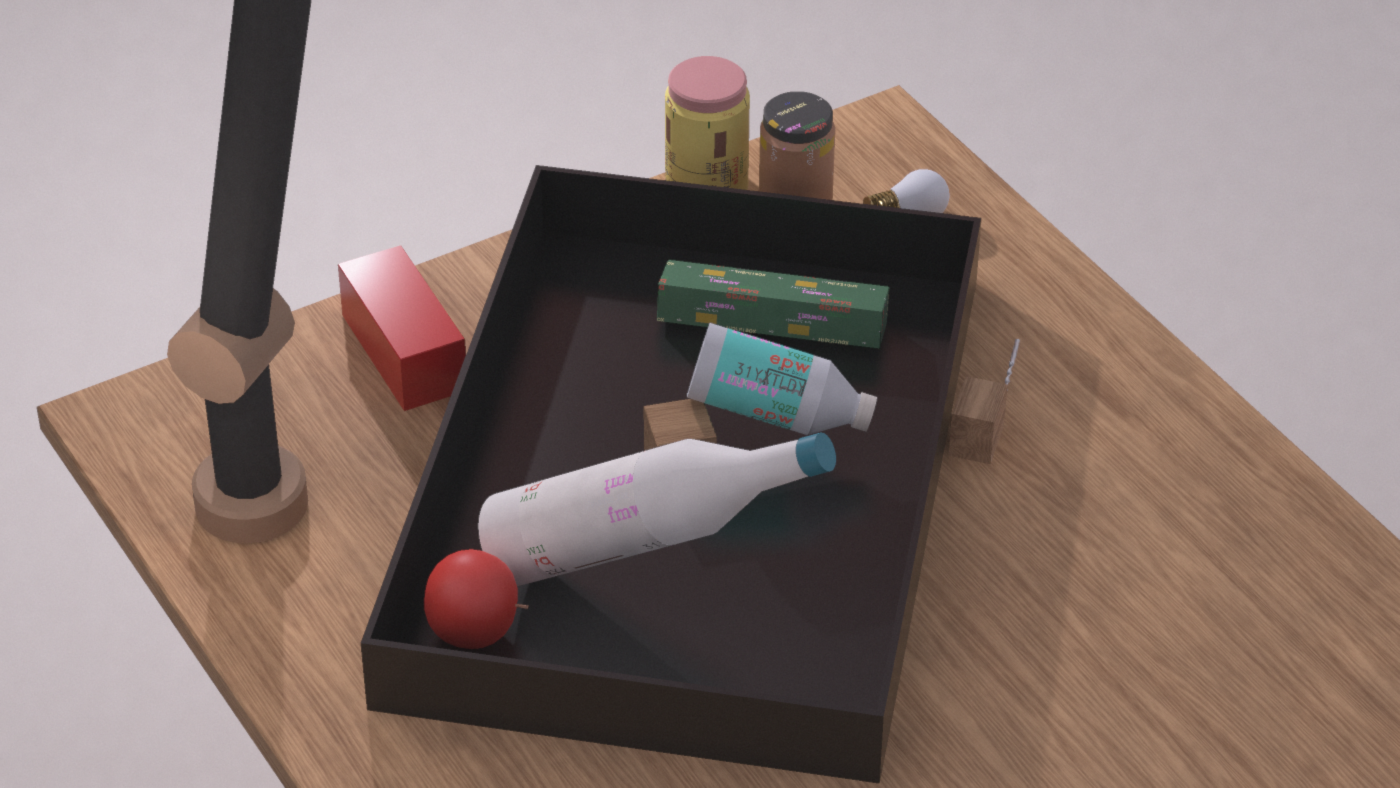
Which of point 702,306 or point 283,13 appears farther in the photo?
point 702,306

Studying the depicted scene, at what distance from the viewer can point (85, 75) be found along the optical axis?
13.677ft

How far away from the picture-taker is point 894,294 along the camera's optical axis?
2876mm

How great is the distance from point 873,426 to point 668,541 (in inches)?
12.21

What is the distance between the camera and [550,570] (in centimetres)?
255.6

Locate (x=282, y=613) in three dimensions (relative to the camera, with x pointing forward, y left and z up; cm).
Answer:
(258.5, 33.2, -17.5)

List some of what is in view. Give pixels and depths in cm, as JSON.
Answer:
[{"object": "box", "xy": [401, 326], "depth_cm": 275.5}]

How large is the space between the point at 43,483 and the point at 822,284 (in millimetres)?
1155

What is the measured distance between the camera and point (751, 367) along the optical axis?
2653 mm

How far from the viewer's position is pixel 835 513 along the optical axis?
2.67 metres

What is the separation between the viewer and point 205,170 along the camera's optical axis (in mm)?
4022

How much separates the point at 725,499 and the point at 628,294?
44.7 centimetres

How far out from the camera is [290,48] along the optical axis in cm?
230.7

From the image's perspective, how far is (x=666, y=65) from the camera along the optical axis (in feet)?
13.74

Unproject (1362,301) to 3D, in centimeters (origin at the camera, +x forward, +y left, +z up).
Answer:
(384.2, -78.4, 10.9)

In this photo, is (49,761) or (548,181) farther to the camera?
(49,761)

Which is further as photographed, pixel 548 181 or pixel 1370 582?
pixel 548 181

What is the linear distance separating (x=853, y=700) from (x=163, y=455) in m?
0.63
